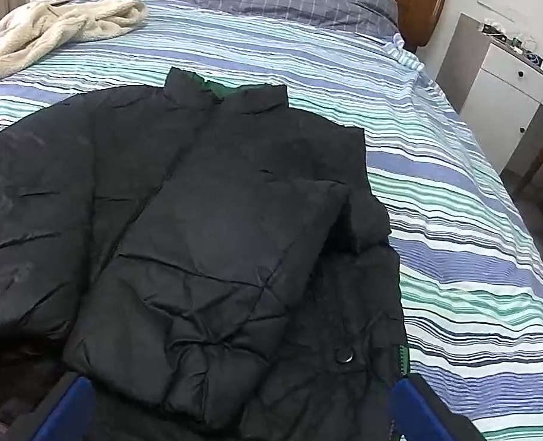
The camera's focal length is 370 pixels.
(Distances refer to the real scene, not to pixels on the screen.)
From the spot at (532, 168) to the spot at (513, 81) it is 54.2cm.
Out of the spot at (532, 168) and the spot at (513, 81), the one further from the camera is the spot at (532, 168).
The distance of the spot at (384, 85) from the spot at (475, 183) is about 41.3cm.
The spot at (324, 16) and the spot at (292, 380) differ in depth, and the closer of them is the spot at (292, 380).
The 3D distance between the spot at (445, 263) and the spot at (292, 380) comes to 30.1cm.
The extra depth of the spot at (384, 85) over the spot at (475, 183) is 28.2cm.
